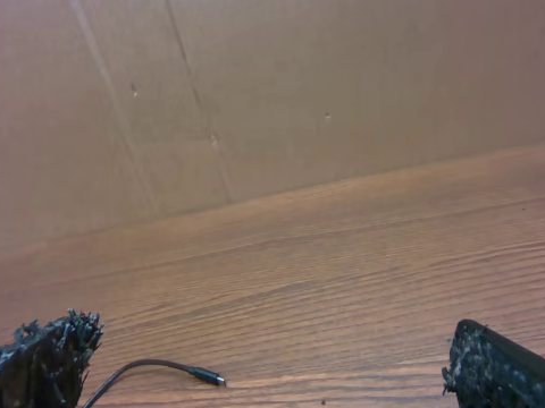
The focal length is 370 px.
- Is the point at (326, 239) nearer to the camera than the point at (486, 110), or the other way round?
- the point at (326, 239)
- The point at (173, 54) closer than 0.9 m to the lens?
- yes
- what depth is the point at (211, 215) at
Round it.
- 0.63 m
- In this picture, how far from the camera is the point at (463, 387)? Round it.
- 0.09 m
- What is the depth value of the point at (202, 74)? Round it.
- 0.57 m
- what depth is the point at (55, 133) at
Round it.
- 0.63 m
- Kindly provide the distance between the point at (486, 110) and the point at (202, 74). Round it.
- 0.44 m
